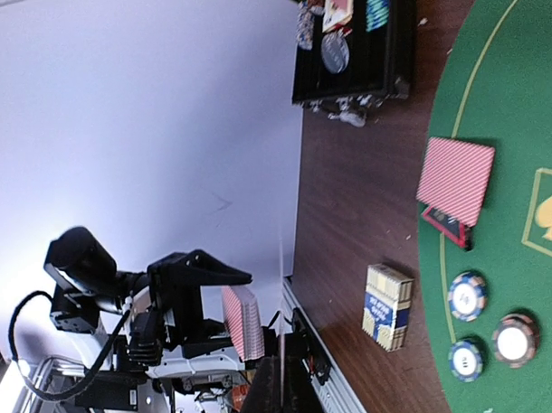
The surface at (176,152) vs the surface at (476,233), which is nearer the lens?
The surface at (476,233) is closest.
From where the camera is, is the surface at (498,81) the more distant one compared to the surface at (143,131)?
No.
